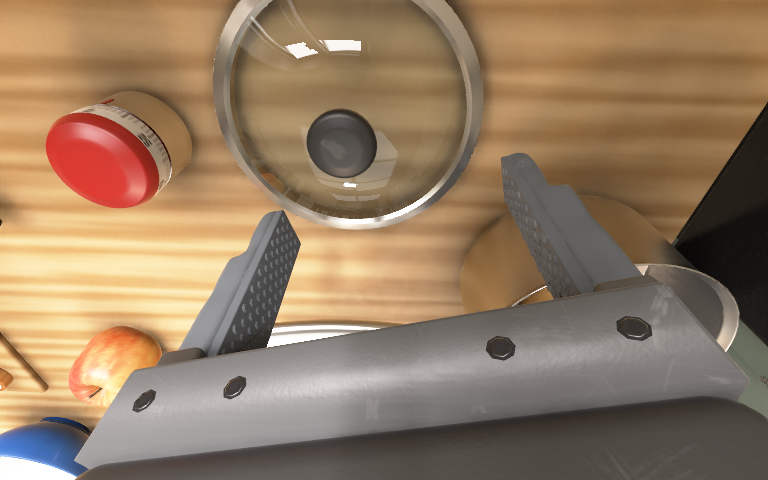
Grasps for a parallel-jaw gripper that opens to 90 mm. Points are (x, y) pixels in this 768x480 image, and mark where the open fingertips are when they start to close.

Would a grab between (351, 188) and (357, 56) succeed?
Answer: Yes

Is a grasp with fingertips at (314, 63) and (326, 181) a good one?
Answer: Yes

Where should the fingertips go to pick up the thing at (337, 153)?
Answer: [[298, 112], [392, 144]]

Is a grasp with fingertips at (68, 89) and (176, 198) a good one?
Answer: Yes

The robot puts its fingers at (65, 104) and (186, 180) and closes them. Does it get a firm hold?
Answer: Yes

